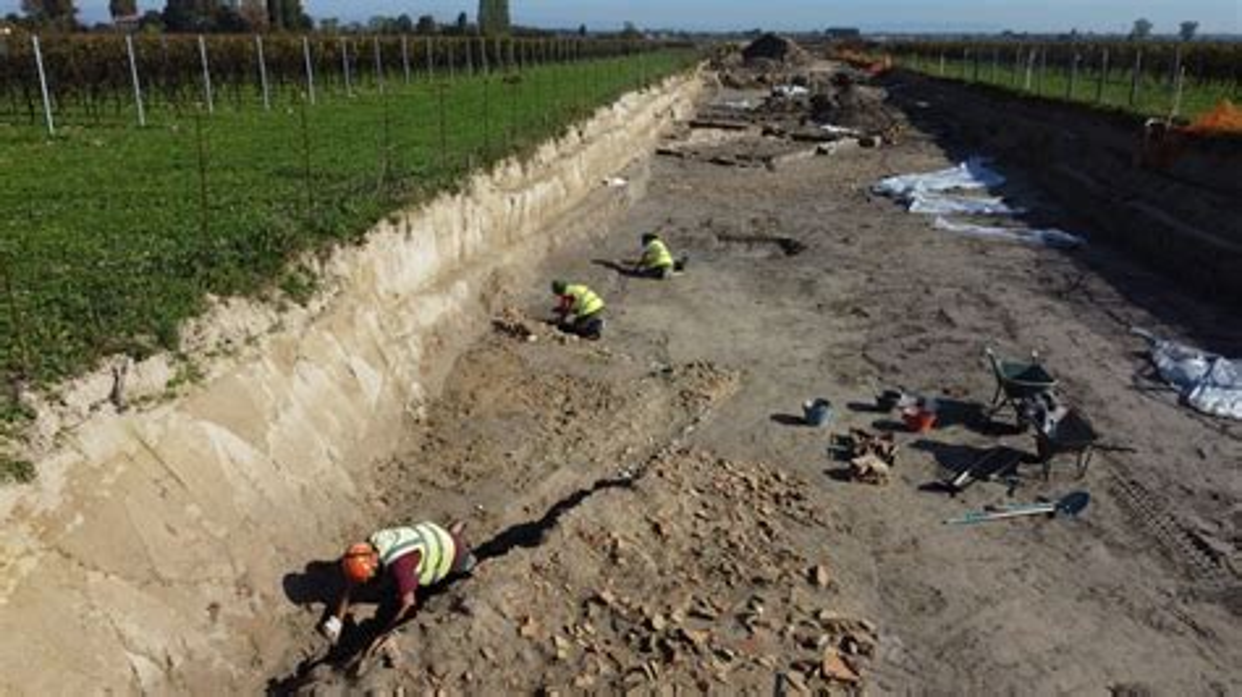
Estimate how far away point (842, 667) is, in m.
8.117
